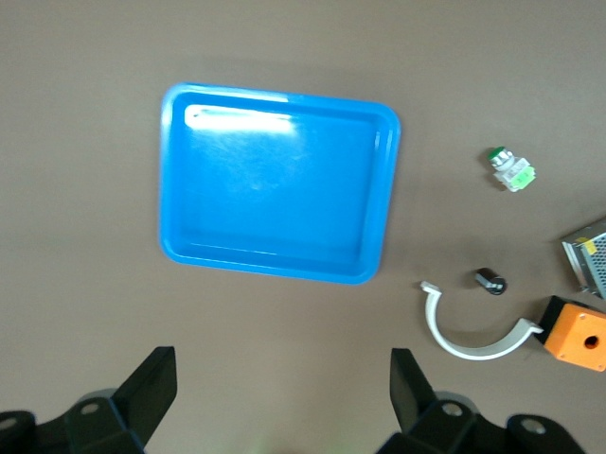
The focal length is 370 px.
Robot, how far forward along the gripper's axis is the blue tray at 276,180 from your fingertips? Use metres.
0.399 metres.

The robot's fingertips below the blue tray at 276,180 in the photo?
Yes.

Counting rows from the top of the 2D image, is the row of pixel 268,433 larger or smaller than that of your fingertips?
Larger.

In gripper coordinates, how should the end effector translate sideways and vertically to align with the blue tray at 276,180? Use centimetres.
3.4 centimetres left and 10.4 centimetres up.

